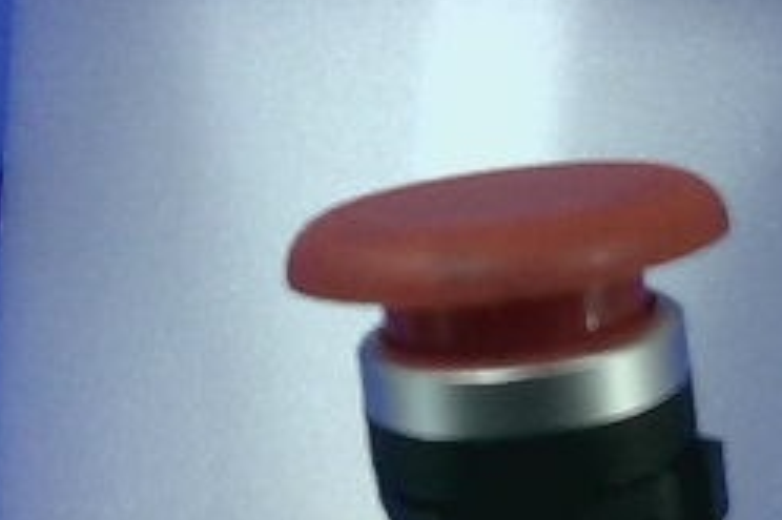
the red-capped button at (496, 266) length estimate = 3.9 centimeters
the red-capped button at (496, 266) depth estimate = 13.1 centimeters
